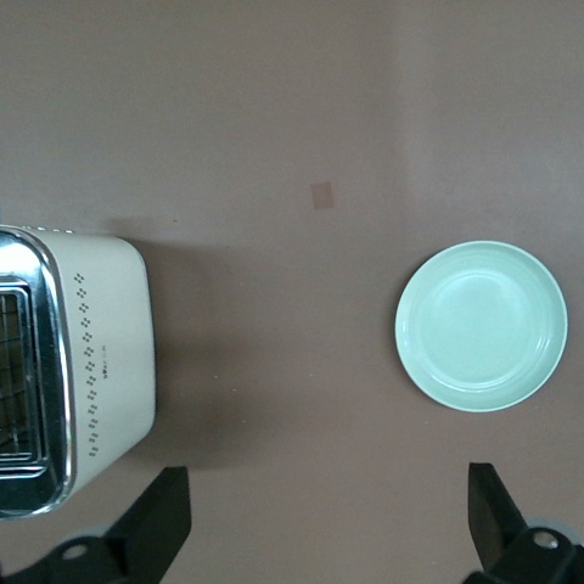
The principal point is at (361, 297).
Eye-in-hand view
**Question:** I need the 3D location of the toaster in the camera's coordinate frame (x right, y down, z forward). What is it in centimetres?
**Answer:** (-24.7, 4.5, 38.5)

